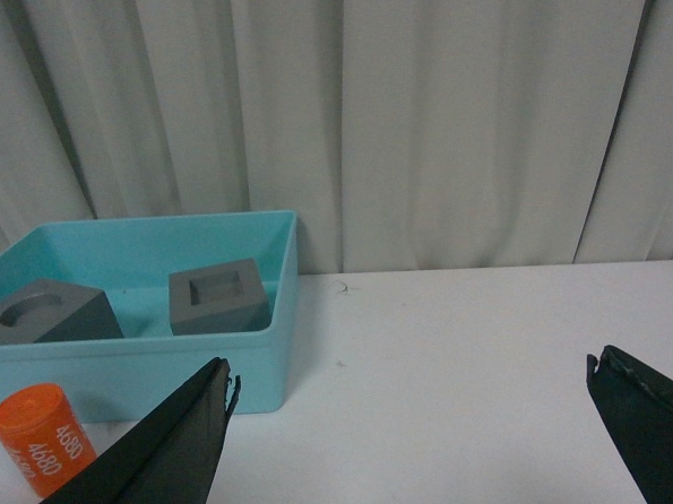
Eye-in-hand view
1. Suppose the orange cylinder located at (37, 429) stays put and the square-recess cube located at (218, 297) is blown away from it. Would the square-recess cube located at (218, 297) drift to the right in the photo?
yes
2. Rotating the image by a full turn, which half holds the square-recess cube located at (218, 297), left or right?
left
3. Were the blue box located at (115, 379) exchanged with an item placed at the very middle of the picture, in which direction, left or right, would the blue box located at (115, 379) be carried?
right
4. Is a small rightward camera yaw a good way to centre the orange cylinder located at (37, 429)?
no
